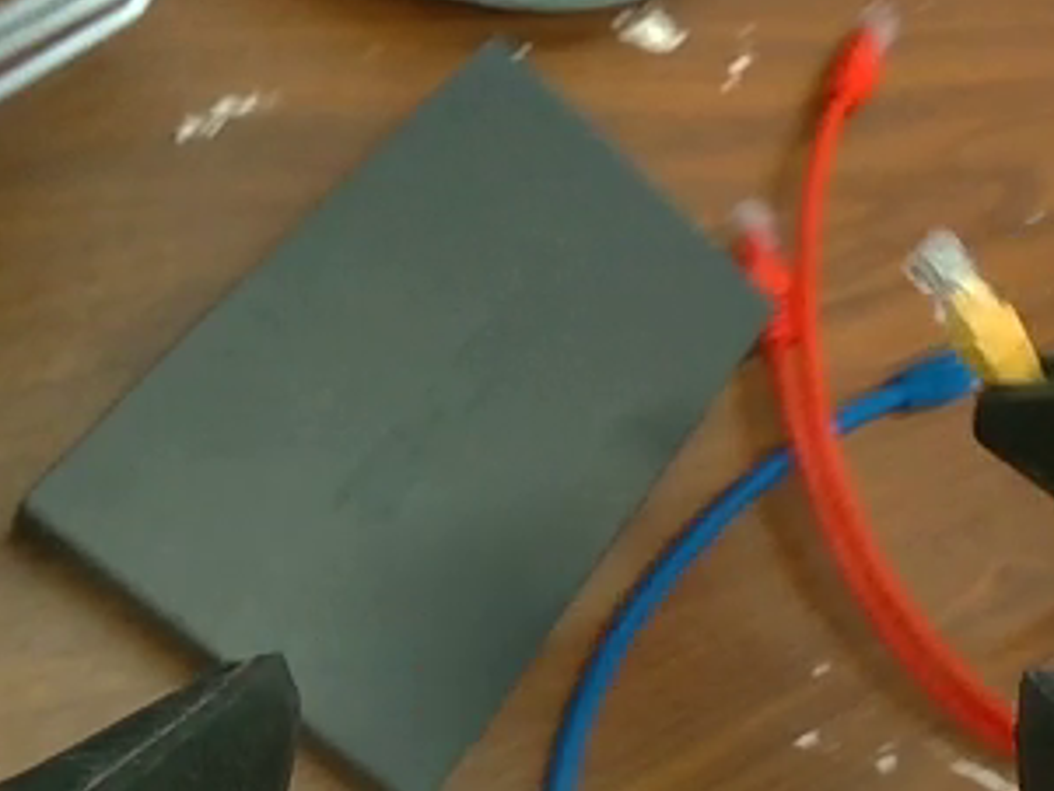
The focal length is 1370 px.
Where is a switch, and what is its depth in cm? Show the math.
Position in the image: (407, 411)
Edge pixels: (246, 274), (610, 548)
Apparent size = √((610 − 246)² + (548 − 274)²) = 456 px
Real size ≈ 10.0 cm
Depth = focal length × real size ÷ apparent size = 1370 × 10.0 ÷ 456 = 30.0 cm
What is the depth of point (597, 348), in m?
0.328
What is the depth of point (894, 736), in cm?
37.2
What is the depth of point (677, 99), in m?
0.390
